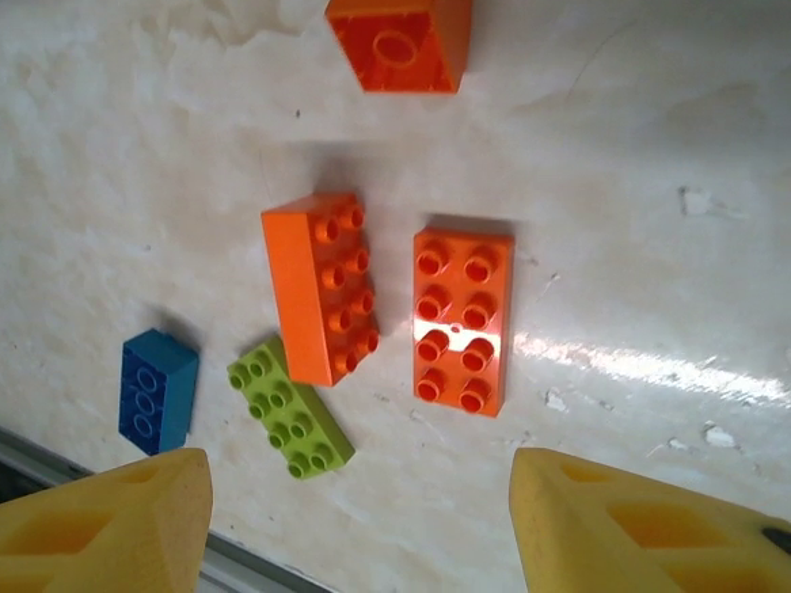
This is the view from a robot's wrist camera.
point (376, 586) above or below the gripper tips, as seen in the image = below
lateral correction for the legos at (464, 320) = right
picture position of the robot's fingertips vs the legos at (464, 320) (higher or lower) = lower
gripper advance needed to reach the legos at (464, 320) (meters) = 0.080
